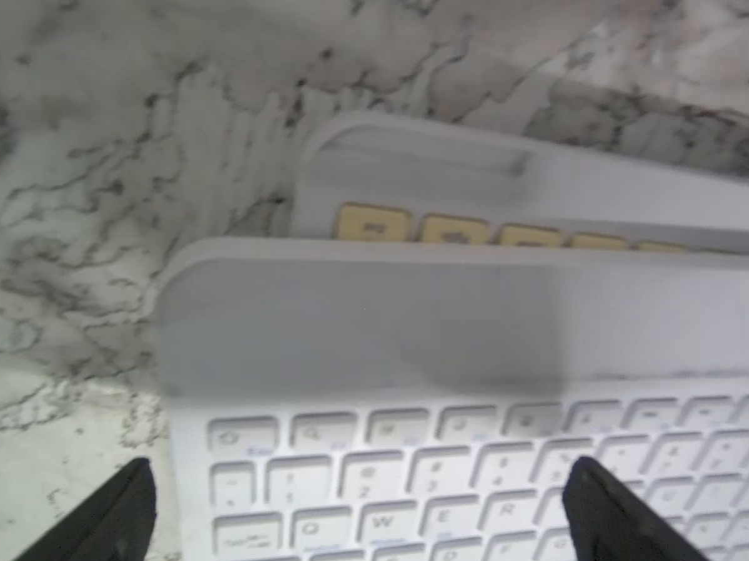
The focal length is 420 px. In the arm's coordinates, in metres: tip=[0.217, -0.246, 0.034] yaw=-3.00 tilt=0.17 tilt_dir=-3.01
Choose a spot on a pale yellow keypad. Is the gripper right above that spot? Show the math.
Pale yellow keypad: at (450, 230)
Going straight down, the gripper lands at: (353, 473)
Error right in the image ~ 0.022 m
Error up in the image ~ 0.052 m
Image right, in the arm's axes = (cos(yaw), sin(yaw)) = (cos(-3.00), sin(-3.00)) = (-0.990, -0.141)
Image up, in the arm's axes = (-sin(yaw), cos(yaw)) = (0.141, -0.990)
Move = error right * image right + error up * image up = 0.022 * (-0.990, -0.141) + 0.052 * (0.141, -0.990) = (-0.014, -0.055) m
Goal = tip + move = (0.217, -0.246) + (-0.014, -0.055) = (0.203, -0.301) m
Length of the move = sqrt((-0.014)**2 + (-0.055)**2) = 0.057 m
Lined up (within 0.02 m)? 0.057 >= 0.02, so no
